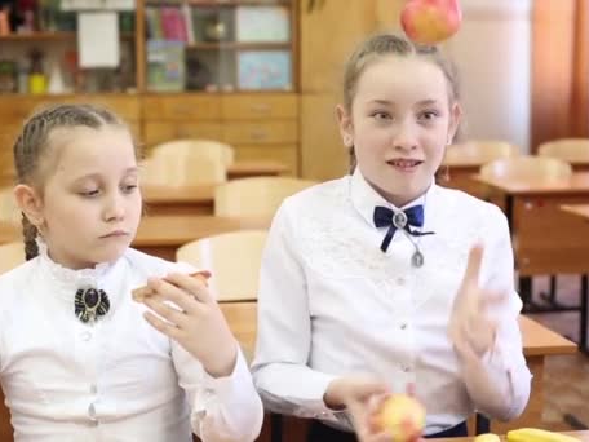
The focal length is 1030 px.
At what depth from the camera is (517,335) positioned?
5.46 feet

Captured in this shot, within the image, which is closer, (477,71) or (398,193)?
(398,193)

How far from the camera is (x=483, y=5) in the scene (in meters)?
7.90

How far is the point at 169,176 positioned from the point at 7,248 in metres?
2.49

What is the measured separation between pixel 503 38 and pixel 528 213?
3.47 metres

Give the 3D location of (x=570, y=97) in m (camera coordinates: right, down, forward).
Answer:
(2.01, -0.90, 7.58)

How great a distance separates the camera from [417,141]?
156cm

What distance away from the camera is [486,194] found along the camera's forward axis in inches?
231

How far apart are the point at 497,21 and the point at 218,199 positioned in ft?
14.4

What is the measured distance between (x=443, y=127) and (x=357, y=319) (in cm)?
34

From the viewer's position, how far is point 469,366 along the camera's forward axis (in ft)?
4.78

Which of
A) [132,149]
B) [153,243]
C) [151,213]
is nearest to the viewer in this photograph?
[132,149]

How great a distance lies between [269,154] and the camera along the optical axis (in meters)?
7.22

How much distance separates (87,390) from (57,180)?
333mm

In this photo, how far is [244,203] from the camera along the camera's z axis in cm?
426

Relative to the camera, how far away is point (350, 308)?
1.69m

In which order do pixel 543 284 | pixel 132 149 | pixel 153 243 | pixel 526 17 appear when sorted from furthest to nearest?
pixel 526 17 > pixel 543 284 > pixel 153 243 > pixel 132 149

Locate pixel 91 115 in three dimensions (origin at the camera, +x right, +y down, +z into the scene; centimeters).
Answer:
(-32, -17, 161)

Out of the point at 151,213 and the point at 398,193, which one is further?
the point at 151,213

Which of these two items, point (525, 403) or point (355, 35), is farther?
point (355, 35)

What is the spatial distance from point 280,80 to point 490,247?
5646 millimetres

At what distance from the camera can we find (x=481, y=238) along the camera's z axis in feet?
5.70

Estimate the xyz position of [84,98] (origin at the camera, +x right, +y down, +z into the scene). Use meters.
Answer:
(-1.42, -0.83, 6.94)
